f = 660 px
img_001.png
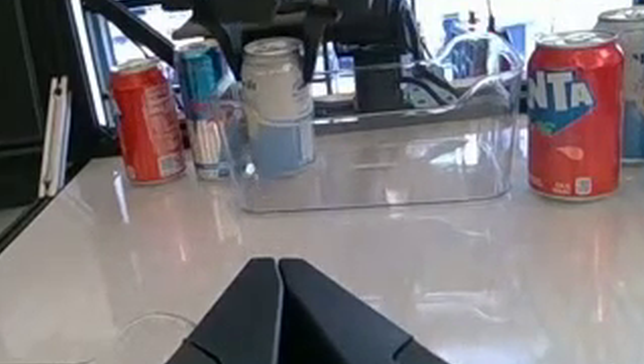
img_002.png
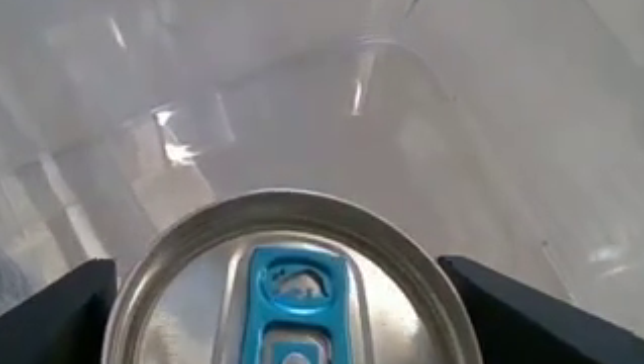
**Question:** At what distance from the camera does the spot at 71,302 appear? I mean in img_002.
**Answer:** ~0.083 metres.

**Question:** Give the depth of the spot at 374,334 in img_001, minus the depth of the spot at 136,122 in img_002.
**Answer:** -0.167 metres.

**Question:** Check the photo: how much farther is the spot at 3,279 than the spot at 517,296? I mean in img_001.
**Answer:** ~0.085 metres.

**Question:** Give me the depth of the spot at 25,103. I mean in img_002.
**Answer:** ~0.242 metres.

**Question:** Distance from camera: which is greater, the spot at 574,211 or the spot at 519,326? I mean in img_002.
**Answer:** The spot at 574,211.

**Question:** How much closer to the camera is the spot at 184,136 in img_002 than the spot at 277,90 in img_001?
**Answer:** 0.321 metres.

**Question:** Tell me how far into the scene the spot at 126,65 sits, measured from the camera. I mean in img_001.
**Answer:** ~0.652 metres.

